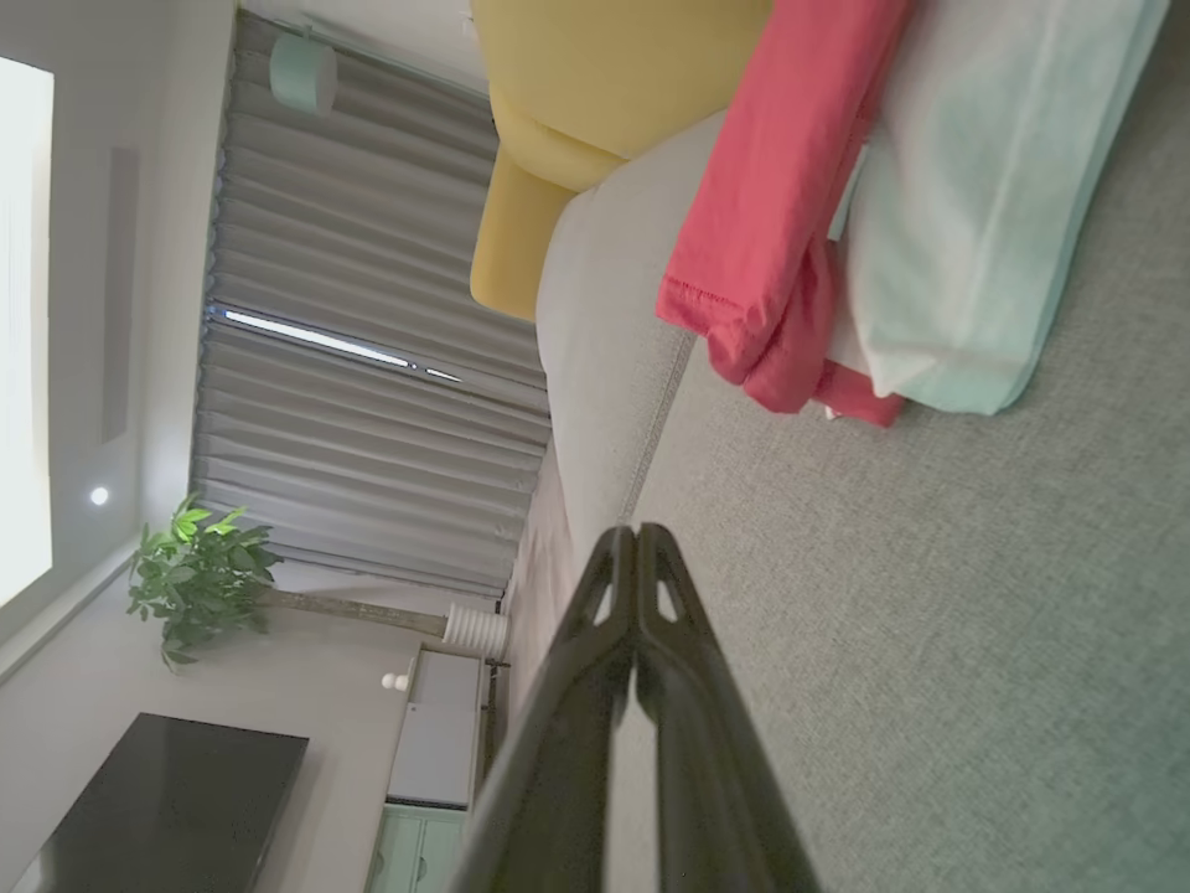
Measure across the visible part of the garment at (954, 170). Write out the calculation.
Real size ≈ 5.6 cm
Edge pixels: (871, 140), (1084, 219)
Size in pixels = √((1084 − 871)² + (219 − 140)²) = 227 px
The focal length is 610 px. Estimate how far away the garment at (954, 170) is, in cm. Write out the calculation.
Depth = focal length × real size ÷ size in pixels = 610 × 5.6 ÷ 227 = 15.0 cm
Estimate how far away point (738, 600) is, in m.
0.241
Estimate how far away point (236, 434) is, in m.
3.625
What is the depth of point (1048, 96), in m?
0.129
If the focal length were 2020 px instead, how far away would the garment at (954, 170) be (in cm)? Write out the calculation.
Depth = focal length × real size ÷ size in pixels = 2020 × 5.6 ÷ 227 = 49.8 cm
